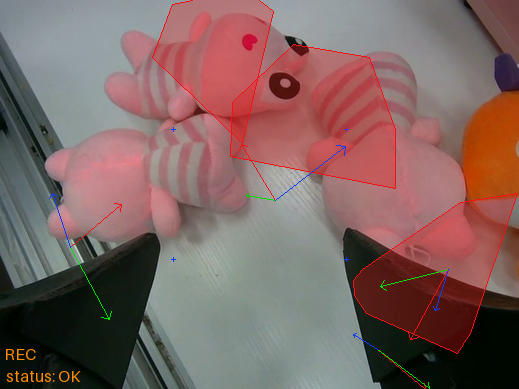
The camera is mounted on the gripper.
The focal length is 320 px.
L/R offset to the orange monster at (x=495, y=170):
0.178 m to the right
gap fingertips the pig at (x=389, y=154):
0.149 m
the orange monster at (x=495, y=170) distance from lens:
0.233 m
